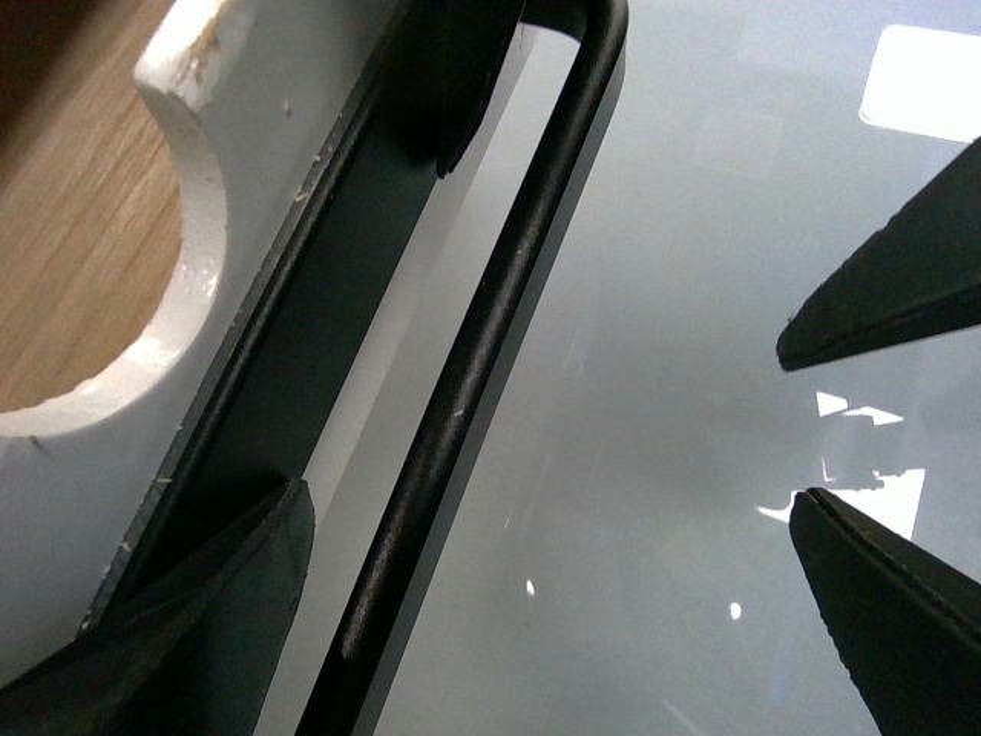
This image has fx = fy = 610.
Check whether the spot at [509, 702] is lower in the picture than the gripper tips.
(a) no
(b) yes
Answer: (b)
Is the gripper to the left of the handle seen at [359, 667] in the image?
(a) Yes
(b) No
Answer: (b)
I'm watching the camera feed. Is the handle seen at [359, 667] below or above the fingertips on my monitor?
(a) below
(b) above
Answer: (a)
